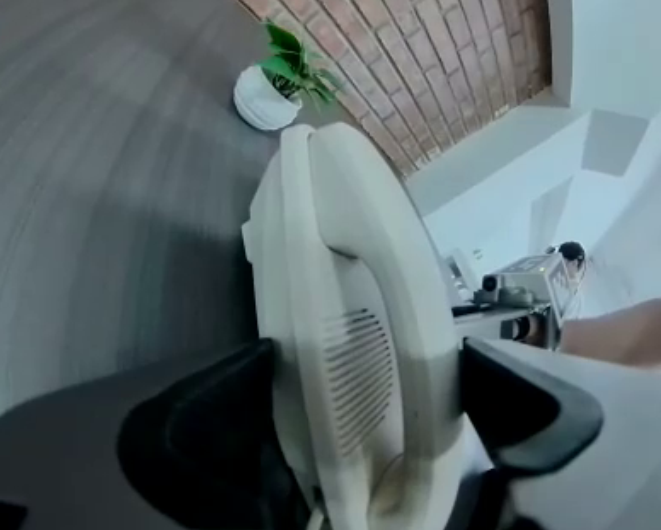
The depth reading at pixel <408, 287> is 9.3 cm.
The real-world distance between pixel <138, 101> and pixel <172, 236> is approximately 9.2 cm.
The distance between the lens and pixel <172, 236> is 11.9 cm.
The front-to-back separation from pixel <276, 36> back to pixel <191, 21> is 4.3 cm.
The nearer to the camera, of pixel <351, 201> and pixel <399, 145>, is pixel <351, 201>.
